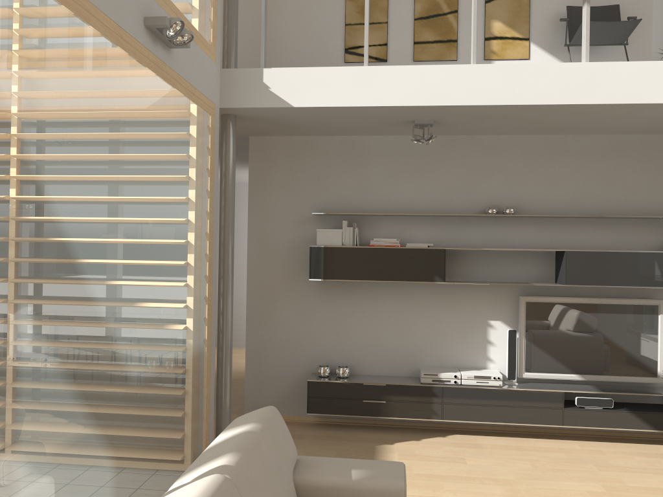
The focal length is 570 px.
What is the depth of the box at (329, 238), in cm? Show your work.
Opposite edges: (316, 237), (342, 237)
Actual size ≈ 23.8 cm
Apparent size = 342 - 316 = 26 px
Distance from the camera = focal length * actual size / apparent size = 570 * 23.8 / 26 = 521.8 cm
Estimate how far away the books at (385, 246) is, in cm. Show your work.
Opposite edges: (369, 246), (401, 245)
Actual size ≈ 28.7 cm
Apparent size = sqrt((401 - 369)^2 + (246 - 245)^2) = 32 px
Distance from the camera = focal length * actual size / apparent size = 570 * 28.7 / 32 = 511.2 cm
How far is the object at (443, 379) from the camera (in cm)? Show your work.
Opposite edges: (420, 378), (460, 378)
Actual size ≈ 36.2 cm
Apparent size = 460 - 420 = 40 px
Distance from the camera = focal length * actual size / apparent size = 570 * 36.2 / 40 = 515.9 cm
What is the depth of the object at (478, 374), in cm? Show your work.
Opposite edges: (461, 375), (503, 375)
Actual size ≈ 36.9 cm
Apparent size = 503 - 461 = 42 px
Distance from the camera = focal length * actual size / apparent size = 570 * 36.9 / 42 = 500.8 cm
